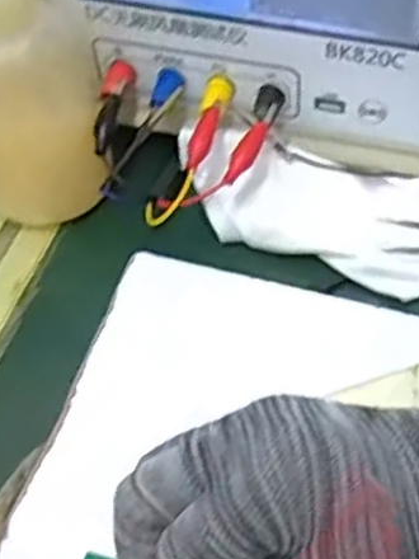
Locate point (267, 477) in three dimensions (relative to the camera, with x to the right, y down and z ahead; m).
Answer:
(0.016, 0.055, 0.228)

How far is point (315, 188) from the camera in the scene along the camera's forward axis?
39.2 cm

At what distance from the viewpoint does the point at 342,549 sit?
9.12 inches

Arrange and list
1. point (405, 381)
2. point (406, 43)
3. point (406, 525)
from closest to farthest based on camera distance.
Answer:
point (406, 525) → point (405, 381) → point (406, 43)

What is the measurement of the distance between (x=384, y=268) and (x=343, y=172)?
0.187 feet

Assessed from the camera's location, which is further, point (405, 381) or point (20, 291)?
point (20, 291)

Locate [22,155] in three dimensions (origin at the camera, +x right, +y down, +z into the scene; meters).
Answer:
(-0.084, -0.056, 0.385)

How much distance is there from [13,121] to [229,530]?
0.217 metres

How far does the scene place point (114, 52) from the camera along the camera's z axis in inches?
16.01

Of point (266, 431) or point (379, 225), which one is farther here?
point (379, 225)

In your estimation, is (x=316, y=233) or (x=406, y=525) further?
(x=316, y=233)

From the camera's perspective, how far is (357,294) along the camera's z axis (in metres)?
0.366

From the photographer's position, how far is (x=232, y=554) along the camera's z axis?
23.3 centimetres

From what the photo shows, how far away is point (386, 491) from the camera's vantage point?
0.231 metres

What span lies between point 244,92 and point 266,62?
22 mm

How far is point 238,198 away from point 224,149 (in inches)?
1.28

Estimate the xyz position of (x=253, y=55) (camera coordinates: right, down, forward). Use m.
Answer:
(0.021, -0.103, 0.383)

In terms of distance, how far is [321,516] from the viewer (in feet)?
0.756

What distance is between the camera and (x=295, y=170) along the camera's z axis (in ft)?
1.296

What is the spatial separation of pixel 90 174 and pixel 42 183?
0.024 m

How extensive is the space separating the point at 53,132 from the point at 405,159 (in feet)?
0.542

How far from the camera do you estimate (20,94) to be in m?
0.361

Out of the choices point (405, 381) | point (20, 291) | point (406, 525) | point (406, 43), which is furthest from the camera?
point (20, 291)
